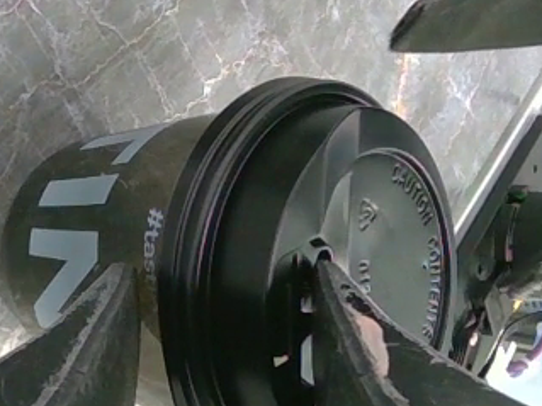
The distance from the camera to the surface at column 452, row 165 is 42cm.
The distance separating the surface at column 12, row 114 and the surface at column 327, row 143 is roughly 11cm.
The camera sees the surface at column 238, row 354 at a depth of 13cm.
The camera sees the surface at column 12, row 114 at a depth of 20cm.
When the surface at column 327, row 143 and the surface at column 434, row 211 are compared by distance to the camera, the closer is the surface at column 327, row 143.
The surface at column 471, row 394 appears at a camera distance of 8cm.
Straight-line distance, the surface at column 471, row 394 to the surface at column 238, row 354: 5cm.
